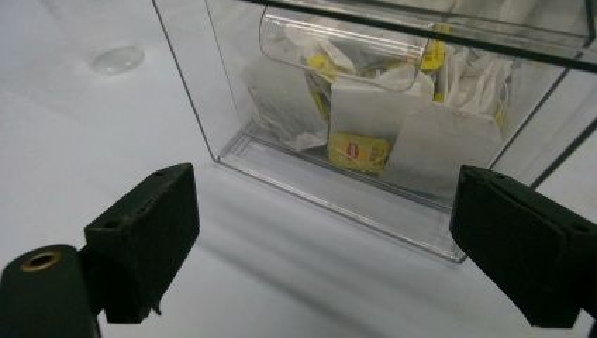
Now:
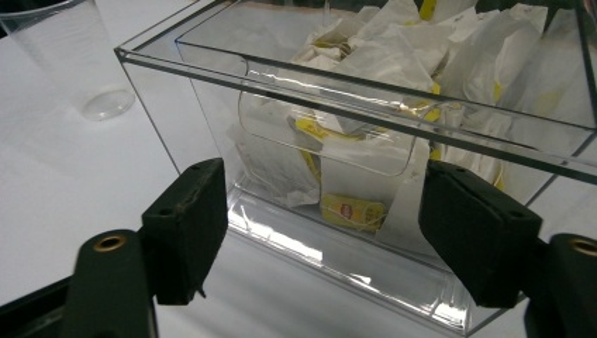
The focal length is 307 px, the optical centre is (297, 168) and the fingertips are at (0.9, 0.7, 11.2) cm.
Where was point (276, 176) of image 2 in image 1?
[287, 119]
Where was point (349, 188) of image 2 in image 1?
[357, 125]
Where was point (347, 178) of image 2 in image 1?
[355, 114]
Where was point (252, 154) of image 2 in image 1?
[264, 97]
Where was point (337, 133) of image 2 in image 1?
[348, 70]
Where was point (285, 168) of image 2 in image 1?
[295, 109]
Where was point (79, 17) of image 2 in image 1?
out of view
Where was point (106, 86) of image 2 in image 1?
[115, 43]
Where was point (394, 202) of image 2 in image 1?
[399, 137]
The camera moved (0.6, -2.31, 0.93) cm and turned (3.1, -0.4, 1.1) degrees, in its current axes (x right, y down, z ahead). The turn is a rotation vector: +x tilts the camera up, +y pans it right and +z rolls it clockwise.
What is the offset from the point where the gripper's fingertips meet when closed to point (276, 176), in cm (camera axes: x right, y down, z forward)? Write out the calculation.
In image 1: (287, 119)
Lens distortion: small
Without the rotation = (287, 119) rotated by (-3.1, 0.4, -1.1) degrees = (288, 136)
Parallax in y = 136 - 176 = -40 px
Pixels from centre = 136 - 168 = -32 px
Depth = (focal length * move down - pixels from centre * move ahead) / parallax = (307 * (-2.31) - (-32) * 0.93) / (-40) = (-709.17 - (-29.76)) / (-40) = -679.41 / (-40) = 17.0 cm
Right of the camera = (x - centre x) * depth / focal length = (276 - 297) * 17.0 / 307 = -1.2 cm
Down from the camera = (y - centre y) * depth / focal length = (176 - 168) * 17.0 / 307 = 0.4 cm
From the fingertips = (right, down, depth) - fingertips = (-1.2, 0.4, 17.0) - (0.9, 0.7, 11.2) = (-2.1, -0.3, 5.8) cm
Between the fingers? no
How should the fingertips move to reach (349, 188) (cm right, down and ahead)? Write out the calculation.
In image 1: (357, 125)
Lens distortion: small
Without the rotation = (357, 125) rotated by (-3.1, 0.4, -1.1) degrees = (358, 141)
Parallax in y = 141 - 188 = -47 px
Pixels from centre = 141 - 168 = -27 px
Depth = (focal length * move down - pixels from centre * move ahead) / parallax = (307 * (-2.31) - (-27) * 0.93) / (-47) = (-709.17 - (-25.11)) / (-47) = -684.06 / (-47) = 14.6 cm
Right of the camera = (x - centre x) * depth / focal length = (349 - 297) * 14.6 / 307 = 2.5 cm
Down from the camera = (y - centre y) * depth / focal length = (188 - 168) * 14.6 / 307 = 1.0 cm
From the fingertips = (right, down, depth) - fingertips = (2.5, 1.0, 14.6) - (0.9, 0.7, 11.2) = (1.6, 0.3, 3.4) cm
Between the fingers? no
